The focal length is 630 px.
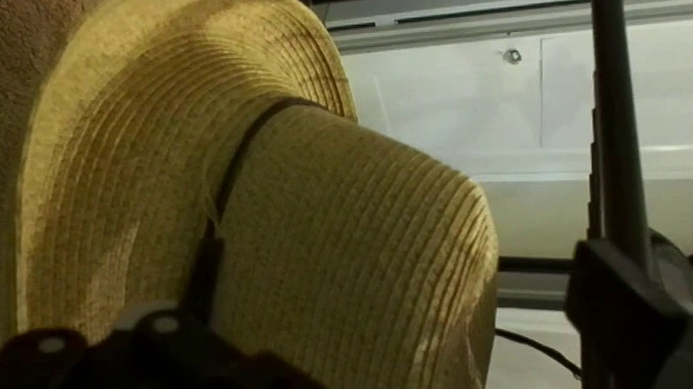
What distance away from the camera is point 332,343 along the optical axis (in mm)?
209

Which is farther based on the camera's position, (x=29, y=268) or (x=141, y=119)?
(x=141, y=119)

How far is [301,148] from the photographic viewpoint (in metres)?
0.238

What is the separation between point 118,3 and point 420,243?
135 millimetres

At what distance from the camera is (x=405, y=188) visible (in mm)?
227

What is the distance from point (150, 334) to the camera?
0.351 feet

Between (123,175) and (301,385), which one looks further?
(123,175)

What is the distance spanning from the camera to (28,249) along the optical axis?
176 millimetres

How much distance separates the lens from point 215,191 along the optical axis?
0.230m

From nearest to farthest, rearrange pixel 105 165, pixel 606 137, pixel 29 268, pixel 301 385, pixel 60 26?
pixel 301 385, pixel 29 268, pixel 105 165, pixel 606 137, pixel 60 26

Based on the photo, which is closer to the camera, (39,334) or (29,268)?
(39,334)

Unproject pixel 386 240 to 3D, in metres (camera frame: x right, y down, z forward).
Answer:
(0.013, 0.016, 0.216)

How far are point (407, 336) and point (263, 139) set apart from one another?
0.297ft

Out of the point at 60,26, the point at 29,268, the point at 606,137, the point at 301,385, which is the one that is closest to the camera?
the point at 301,385

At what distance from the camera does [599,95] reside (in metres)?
0.293

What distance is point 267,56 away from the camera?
295 mm

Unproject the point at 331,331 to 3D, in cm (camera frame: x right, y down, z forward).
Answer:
(-0.5, 4.5, 21.0)

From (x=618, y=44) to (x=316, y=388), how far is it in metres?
0.273

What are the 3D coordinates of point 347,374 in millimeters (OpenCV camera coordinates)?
(0, 58, 207)

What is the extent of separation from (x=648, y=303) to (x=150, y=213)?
153 mm

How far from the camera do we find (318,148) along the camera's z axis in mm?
238

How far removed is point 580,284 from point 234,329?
114 mm

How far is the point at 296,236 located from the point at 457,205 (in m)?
0.058
